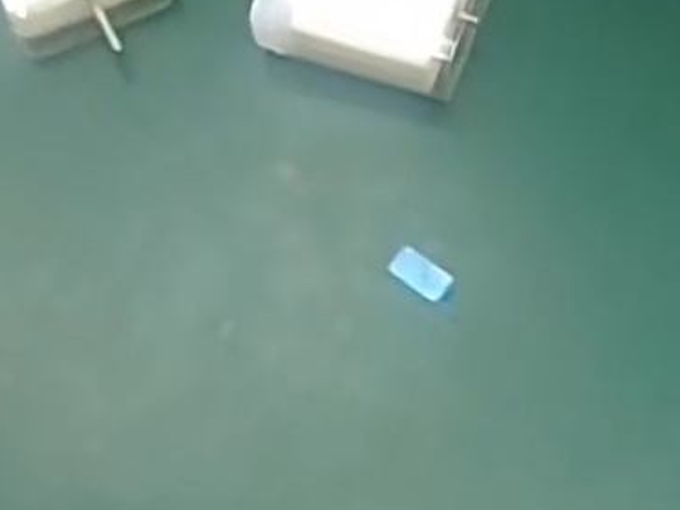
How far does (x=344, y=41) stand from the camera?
32.1cm

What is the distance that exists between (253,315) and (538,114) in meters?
0.08

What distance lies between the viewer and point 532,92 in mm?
323

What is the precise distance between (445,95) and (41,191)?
10.2cm

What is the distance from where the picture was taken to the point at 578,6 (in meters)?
0.33

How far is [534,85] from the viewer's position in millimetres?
324

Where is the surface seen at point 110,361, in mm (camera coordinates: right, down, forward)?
(-52, 24, 307)

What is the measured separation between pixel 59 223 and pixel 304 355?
72 millimetres

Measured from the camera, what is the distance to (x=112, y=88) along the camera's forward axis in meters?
0.34

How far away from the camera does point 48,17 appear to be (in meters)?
0.34

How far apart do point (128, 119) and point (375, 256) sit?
7.5 centimetres

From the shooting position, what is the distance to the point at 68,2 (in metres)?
0.34

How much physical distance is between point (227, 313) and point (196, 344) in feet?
0.03

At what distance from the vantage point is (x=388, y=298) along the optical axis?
30.6cm

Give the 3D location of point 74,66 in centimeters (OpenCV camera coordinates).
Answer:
(-6.7, -4.8, 34.5)

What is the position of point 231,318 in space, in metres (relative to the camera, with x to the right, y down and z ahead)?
(-0.025, 0.015, 0.308)

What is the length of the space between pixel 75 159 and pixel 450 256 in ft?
0.32
